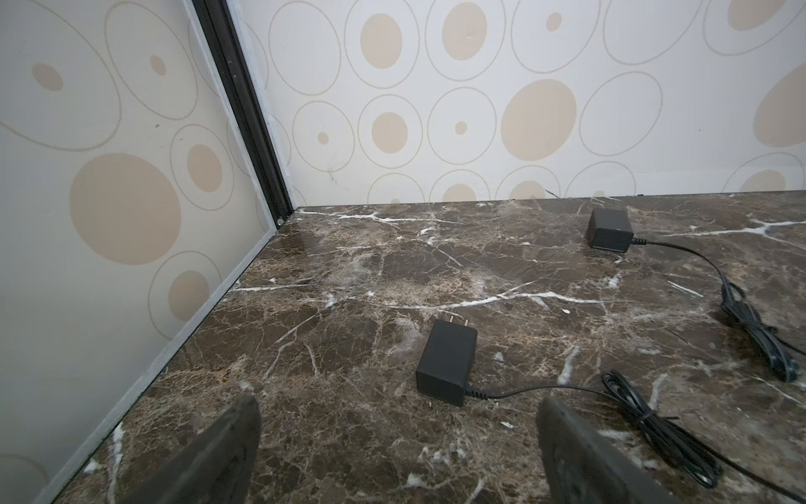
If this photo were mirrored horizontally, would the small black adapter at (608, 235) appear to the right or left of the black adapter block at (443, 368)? left
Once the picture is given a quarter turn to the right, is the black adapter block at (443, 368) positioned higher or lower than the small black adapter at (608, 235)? higher
